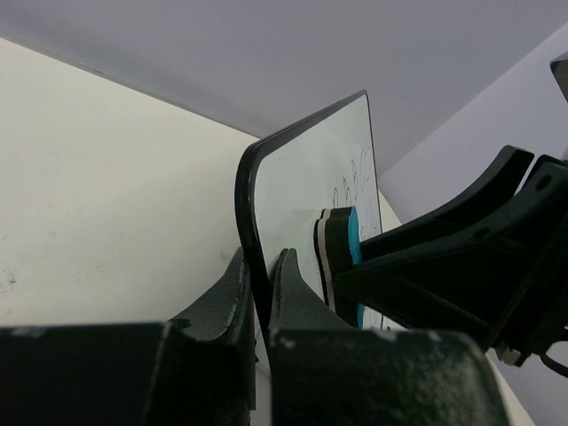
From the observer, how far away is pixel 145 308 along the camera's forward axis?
0.921ft

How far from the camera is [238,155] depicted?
1.793 ft

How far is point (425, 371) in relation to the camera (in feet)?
0.107

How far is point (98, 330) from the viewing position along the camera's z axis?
0.116ft

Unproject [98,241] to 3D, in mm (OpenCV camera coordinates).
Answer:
(-153, 21, 290)

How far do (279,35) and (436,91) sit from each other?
0.436 meters

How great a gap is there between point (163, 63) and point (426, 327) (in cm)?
49.6

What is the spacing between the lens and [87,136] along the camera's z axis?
1.173ft

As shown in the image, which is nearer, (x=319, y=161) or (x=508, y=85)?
(x=319, y=161)

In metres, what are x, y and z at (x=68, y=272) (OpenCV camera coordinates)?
(-0.159, 0.042, 0.258)

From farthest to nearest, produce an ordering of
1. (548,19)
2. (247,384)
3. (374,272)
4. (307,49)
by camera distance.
(548,19) → (307,49) → (374,272) → (247,384)

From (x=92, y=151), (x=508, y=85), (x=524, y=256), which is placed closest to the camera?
(x=524, y=256)

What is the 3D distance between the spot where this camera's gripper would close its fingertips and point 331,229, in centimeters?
5.3

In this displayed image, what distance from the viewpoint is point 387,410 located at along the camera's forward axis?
1.20 inches

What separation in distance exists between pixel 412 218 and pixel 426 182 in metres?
0.102

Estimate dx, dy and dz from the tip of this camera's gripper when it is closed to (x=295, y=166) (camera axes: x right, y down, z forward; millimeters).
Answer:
(11, -41, 13)

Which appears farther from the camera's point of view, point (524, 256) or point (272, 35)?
point (272, 35)

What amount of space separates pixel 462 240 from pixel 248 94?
51.6 centimetres

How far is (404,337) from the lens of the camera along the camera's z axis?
3.5 centimetres

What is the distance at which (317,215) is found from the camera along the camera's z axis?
19.1 centimetres

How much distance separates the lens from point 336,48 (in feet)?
1.949

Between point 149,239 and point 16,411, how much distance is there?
1.031ft

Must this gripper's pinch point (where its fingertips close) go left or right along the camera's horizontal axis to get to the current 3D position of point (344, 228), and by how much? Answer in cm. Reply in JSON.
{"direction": "right", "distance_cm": 3.9}

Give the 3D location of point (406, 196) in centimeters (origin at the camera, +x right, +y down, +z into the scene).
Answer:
(33.5, -5.5, 94.3)

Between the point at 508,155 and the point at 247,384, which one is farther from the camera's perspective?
the point at 508,155

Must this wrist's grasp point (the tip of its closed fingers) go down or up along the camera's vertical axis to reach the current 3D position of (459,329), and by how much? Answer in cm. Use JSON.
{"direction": "down", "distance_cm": 4.0}

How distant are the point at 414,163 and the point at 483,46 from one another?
309mm
